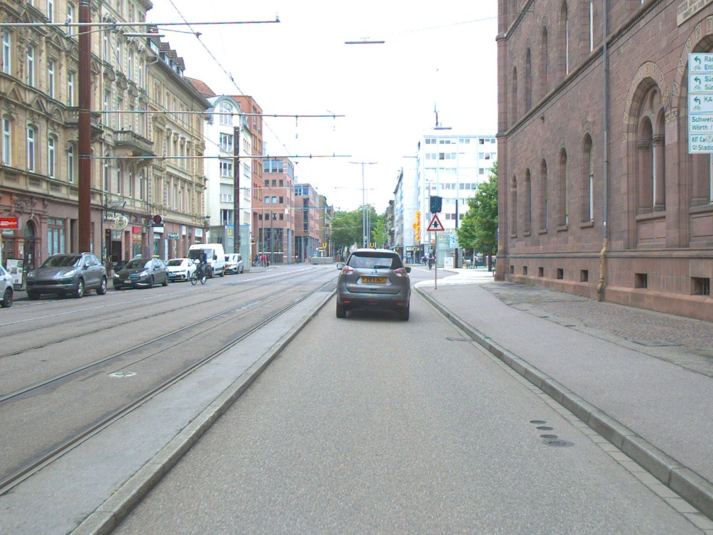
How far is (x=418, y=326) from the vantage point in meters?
16.2

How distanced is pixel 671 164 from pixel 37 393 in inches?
586

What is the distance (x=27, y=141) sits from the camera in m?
36.2

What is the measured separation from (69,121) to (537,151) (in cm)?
2497

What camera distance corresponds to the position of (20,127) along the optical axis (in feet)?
117

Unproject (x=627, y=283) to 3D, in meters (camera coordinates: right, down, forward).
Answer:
(7.35, 0.42, 20.24)

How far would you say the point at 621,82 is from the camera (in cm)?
2098

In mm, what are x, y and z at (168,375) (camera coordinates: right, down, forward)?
(-2175, 1191, 8896)

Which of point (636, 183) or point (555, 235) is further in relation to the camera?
point (555, 235)

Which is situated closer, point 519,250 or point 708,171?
point 708,171

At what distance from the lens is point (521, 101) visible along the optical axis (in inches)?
1397

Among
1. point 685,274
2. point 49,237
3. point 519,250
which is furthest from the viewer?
point 49,237

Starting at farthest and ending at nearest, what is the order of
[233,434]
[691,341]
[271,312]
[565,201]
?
[565,201], [271,312], [691,341], [233,434]

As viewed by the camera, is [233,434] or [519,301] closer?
[233,434]

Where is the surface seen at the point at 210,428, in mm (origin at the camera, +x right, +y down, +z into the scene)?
(-1203, 1263, 6308)

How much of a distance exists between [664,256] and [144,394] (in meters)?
13.9

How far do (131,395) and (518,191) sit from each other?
30.3 m

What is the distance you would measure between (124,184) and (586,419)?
1879 inches

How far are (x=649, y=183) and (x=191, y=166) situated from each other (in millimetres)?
54883

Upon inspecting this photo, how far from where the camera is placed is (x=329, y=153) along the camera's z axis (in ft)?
112

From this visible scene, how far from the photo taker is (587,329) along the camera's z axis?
13519 millimetres

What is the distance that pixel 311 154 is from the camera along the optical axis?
111 feet

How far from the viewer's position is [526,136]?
34178mm
